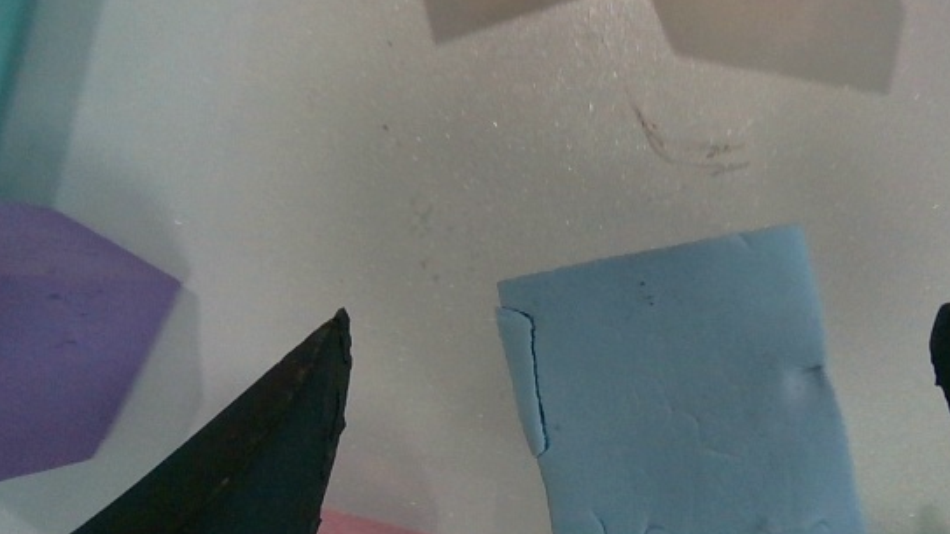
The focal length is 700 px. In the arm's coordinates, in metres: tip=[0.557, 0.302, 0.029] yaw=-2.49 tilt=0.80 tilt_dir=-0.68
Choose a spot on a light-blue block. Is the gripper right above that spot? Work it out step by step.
Light-blue block: at (679, 410)
Going straight down, the gripper lands at: (631, 330)
Offset right in the picture ≈ 0.007 m
Offset up in the picture ≈ -0.013 m
Picture right, in the arm's axes = (cos(yaw), sin(yaw)) = (cos(-2.49), sin(-2.49)) = (-0.795, -0.606)
Picture up, in the arm's axes = (-sin(yaw), cos(yaw)) = (0.606, -0.795)
Move = offset right × picture right + offset up × picture up = 0.007 × (-0.795, -0.606) + (-0.013) × (0.606, -0.795) = (-0.013, 0.006) m
Goal = tip + move = (0.557, 0.302) + (-0.013, 0.006) = (0.544, 0.308) m
Distance to move = √((-0.013)² + 0.006²) = 0.014 m
Lined up (within 0.02 m)? 0.014 < 0.02, so yes
